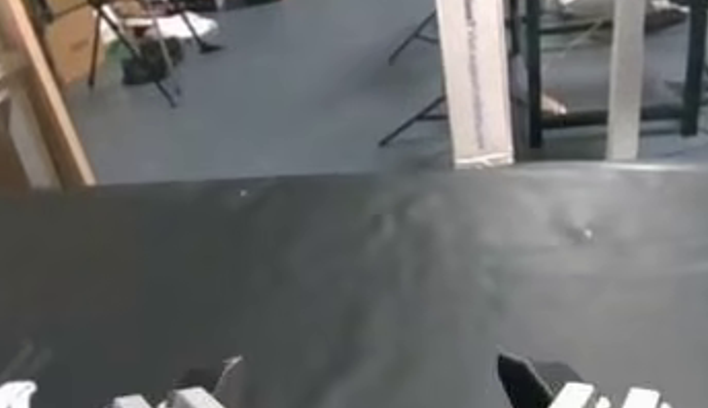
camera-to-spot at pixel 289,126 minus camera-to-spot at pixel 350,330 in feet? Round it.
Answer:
8 feet.
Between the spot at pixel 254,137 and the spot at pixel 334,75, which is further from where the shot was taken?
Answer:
The spot at pixel 334,75.
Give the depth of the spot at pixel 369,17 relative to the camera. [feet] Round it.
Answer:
14 feet.
